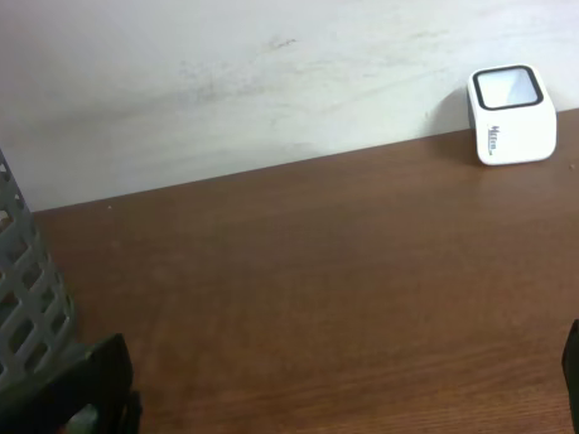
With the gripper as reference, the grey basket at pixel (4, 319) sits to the left.
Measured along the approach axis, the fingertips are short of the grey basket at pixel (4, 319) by 13 centimeters.
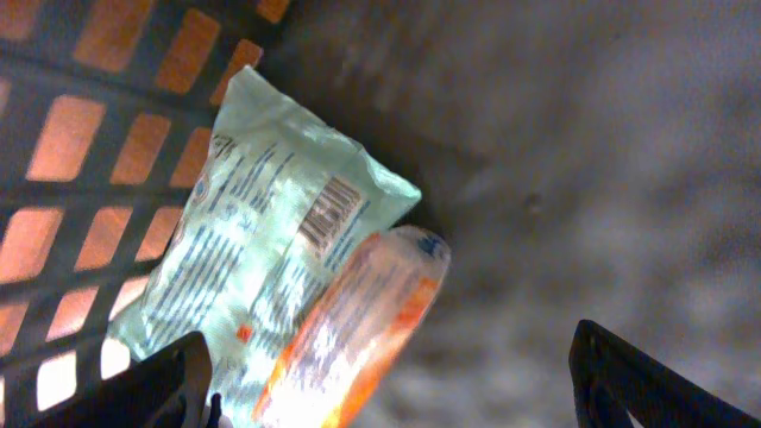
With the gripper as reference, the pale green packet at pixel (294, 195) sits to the left.
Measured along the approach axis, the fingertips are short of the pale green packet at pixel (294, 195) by 5 centimeters.
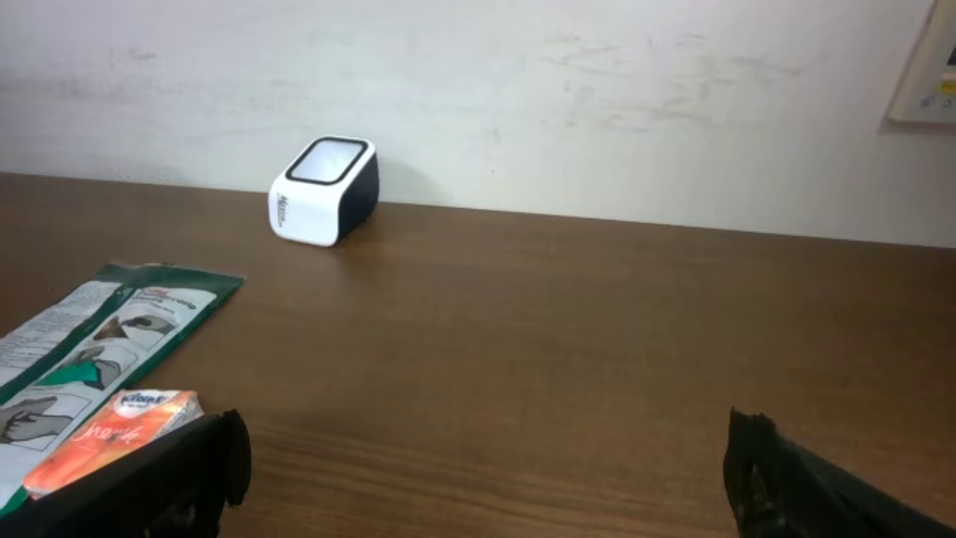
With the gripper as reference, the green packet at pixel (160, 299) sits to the left.
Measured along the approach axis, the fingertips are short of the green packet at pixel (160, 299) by 29 centimeters.
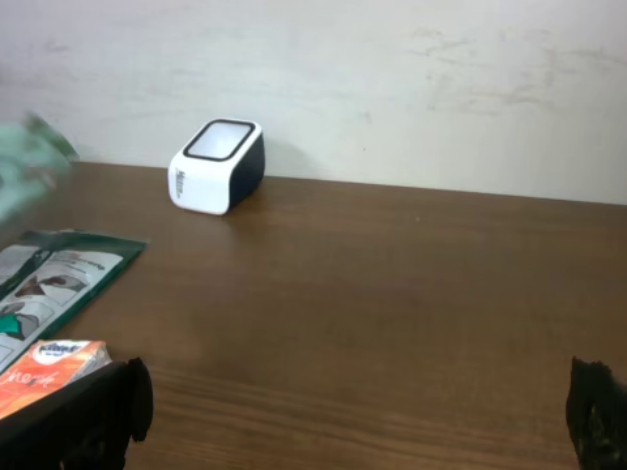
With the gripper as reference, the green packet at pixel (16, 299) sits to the left.
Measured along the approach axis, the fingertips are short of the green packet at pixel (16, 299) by 22 centimeters.
